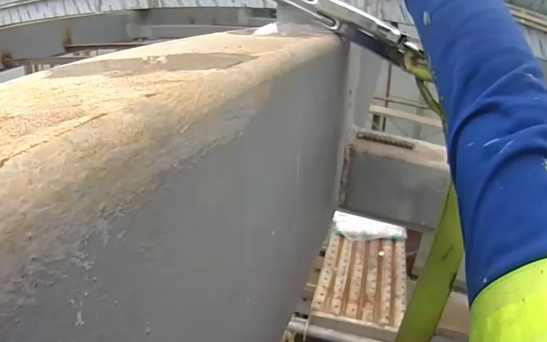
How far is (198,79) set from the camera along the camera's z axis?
121mm

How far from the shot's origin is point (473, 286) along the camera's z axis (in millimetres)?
198

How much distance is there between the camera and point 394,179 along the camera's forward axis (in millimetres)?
541

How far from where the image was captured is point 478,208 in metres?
0.205

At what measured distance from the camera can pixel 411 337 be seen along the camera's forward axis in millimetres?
448

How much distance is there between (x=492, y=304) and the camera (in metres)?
0.179

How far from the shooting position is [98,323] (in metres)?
0.080
